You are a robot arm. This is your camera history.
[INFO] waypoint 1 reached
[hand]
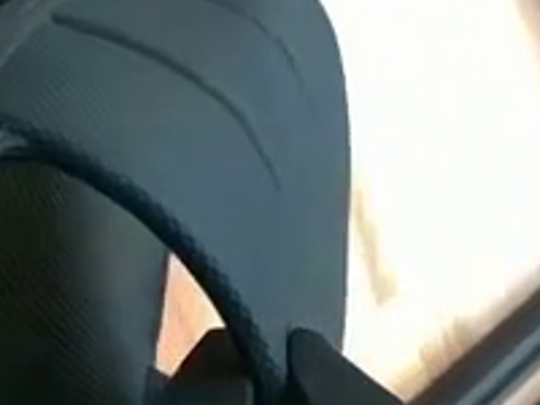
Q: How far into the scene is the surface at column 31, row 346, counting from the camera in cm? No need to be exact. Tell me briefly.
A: Somewhere near 13 cm.
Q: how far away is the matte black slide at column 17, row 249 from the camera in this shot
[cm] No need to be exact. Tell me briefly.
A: Estimated at 13 cm.
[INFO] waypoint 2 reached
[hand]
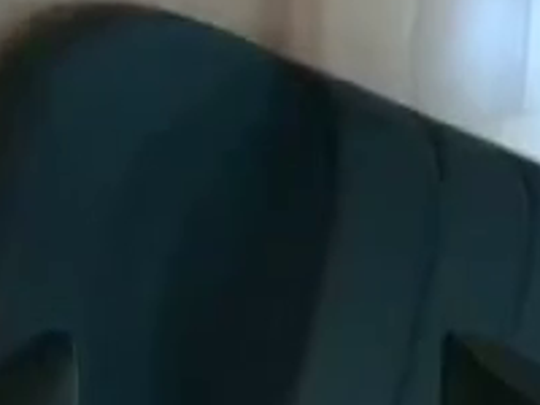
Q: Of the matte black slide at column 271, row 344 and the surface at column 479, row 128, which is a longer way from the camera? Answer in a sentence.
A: My answer is the surface at column 479, row 128.
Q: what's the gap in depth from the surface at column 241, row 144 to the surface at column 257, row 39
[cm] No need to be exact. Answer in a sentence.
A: The surface at column 257, row 39 is farther by 3 cm.
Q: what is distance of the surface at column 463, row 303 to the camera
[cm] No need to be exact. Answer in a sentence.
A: The depth is 17 cm.
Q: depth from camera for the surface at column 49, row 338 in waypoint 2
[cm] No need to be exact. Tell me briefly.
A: About 10 cm from the camera.
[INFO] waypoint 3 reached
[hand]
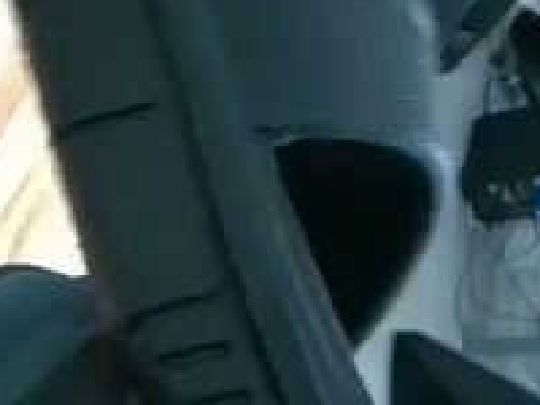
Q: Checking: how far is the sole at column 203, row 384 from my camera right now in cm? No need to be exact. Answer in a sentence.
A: I'd say 9 cm.
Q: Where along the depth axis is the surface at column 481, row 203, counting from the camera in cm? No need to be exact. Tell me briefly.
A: 363 cm from the camera.
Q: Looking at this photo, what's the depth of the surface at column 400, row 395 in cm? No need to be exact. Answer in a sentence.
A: That's 10 cm.
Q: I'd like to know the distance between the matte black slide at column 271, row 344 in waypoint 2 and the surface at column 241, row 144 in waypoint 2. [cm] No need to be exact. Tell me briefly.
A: About 4 cm.
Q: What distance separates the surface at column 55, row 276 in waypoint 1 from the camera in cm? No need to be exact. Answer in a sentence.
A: The depth is 14 cm.
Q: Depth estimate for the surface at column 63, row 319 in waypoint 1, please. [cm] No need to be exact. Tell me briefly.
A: 14 cm from the camera.
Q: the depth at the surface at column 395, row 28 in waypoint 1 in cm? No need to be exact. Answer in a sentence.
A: It's about 37 cm away.
